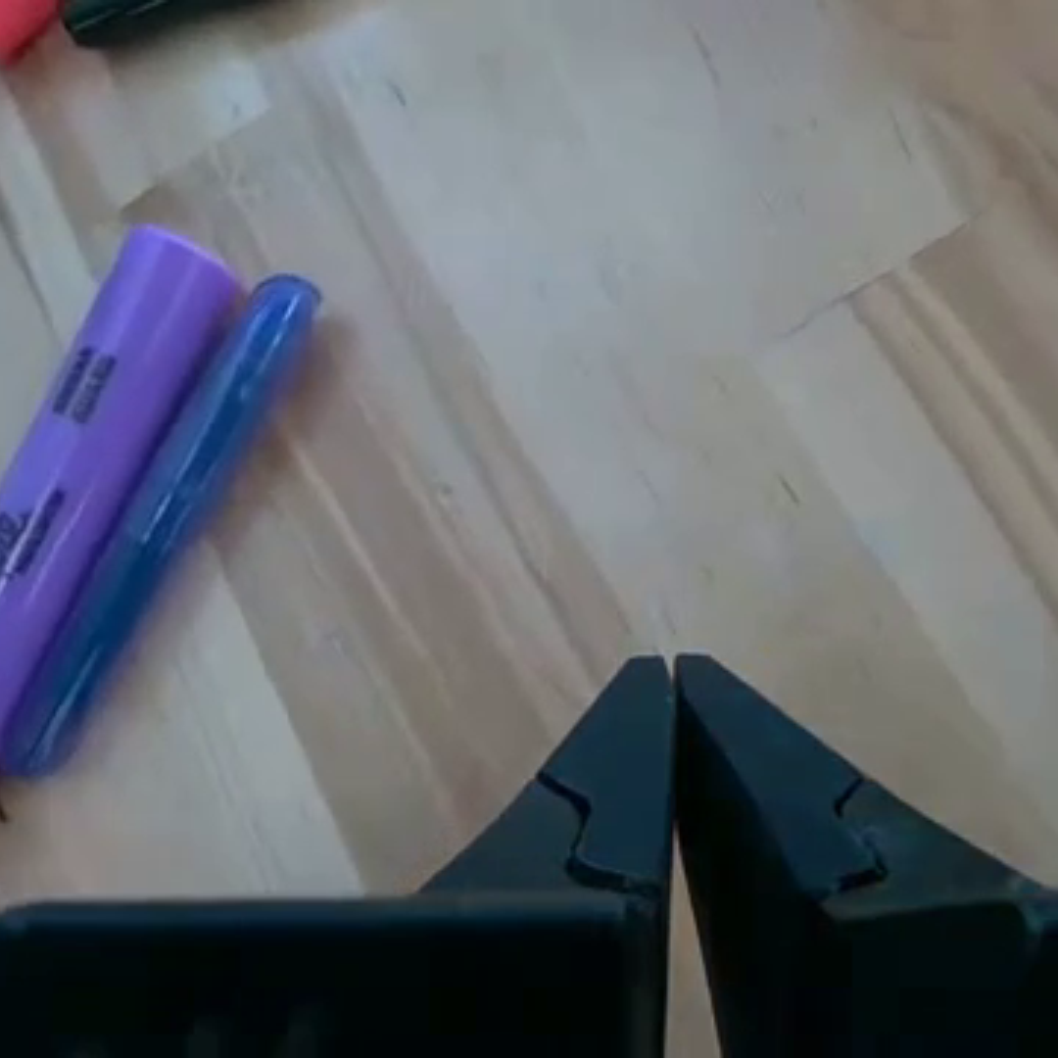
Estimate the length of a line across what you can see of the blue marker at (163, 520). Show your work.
True size ~ 8.8 cm
Edges: (23, 775), (298, 278)
Size in the image = sqrt((298 - 23)**2 + (775 - 278)**2) = 568 px
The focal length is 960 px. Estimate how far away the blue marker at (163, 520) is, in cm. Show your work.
Distance = focal length * true size / size in the image = 960 * 8.8 / 568 = 14.9 cm
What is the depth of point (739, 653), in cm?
13.5
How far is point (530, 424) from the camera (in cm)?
14.8
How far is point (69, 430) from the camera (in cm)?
14.5
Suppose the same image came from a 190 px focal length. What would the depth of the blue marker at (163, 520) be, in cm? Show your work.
Distance = focal length * true size / size in the image = 190 * 8.8 / 568 = 2.9 cm
